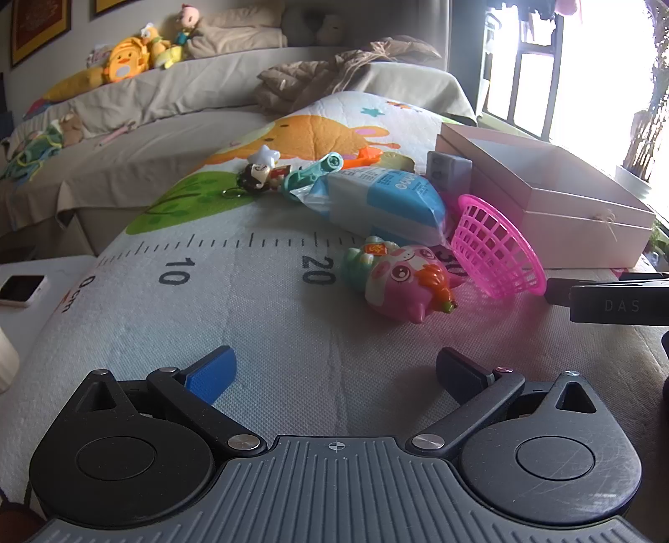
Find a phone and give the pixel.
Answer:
(23, 288)

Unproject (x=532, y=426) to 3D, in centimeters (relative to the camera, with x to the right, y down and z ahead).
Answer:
(4.5, 3.4, 5.5)

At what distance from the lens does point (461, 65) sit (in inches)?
41.75

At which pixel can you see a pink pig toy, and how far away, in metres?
[404, 284], 0.155 metres

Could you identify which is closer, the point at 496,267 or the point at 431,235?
the point at 496,267

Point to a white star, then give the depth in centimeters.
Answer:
(264, 155), 33.9 centimeters

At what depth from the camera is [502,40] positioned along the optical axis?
2.50 metres

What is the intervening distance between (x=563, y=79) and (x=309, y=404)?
3.31 m

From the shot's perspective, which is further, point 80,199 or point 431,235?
point 80,199

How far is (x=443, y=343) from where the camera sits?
0.17 m

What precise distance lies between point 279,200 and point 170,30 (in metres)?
1.66

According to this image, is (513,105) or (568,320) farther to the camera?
(513,105)

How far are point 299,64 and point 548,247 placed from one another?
1.17 meters

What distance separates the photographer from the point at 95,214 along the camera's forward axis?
878mm

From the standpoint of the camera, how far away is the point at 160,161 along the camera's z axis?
797 millimetres

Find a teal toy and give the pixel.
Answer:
(314, 171)

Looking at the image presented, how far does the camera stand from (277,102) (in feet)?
3.13

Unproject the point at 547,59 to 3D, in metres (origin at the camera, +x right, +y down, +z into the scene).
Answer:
(2.055, -2.103, 1.951)

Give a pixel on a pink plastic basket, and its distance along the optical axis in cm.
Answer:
[498, 247], 15.9 cm

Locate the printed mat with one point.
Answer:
(259, 318)

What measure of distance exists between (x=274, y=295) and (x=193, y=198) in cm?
18.1

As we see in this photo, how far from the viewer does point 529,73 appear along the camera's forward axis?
2.30 metres

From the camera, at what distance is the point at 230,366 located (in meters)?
0.13
